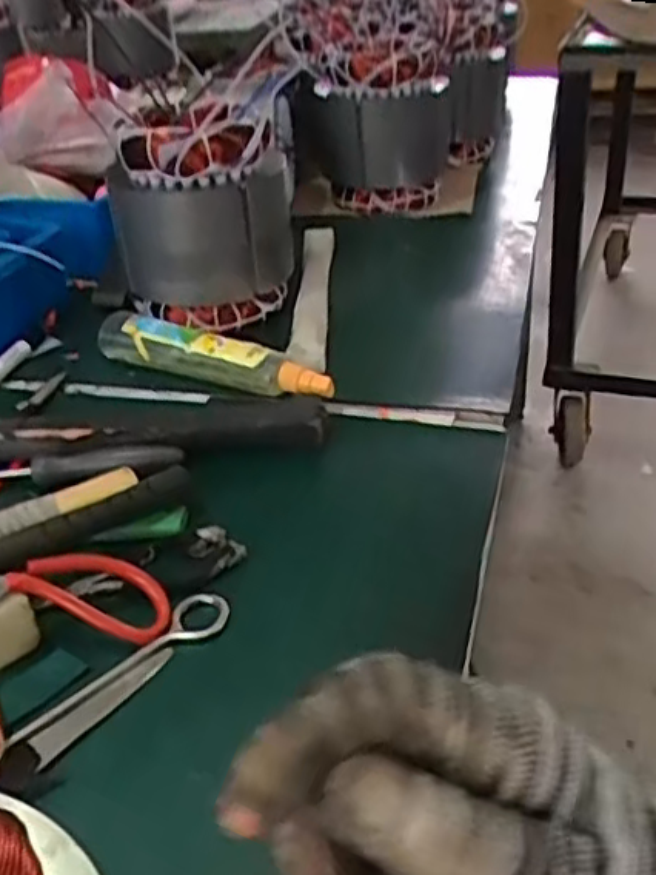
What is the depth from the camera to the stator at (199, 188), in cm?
76.6
